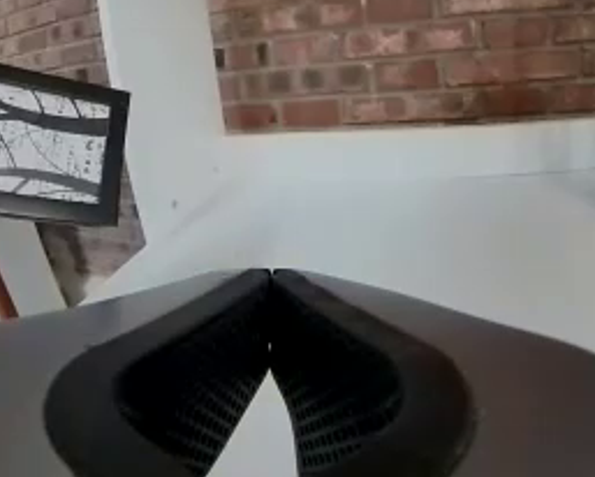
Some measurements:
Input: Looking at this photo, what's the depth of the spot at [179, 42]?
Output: 43 cm
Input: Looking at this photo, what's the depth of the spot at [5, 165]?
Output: 20 cm
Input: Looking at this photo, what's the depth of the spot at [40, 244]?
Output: 86 cm
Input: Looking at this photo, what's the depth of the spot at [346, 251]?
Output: 41 cm
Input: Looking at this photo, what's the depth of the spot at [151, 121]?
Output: 40 cm
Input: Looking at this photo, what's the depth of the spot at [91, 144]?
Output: 24 cm
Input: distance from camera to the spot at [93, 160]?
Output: 25 cm
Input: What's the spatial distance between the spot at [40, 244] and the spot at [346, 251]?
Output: 87 cm
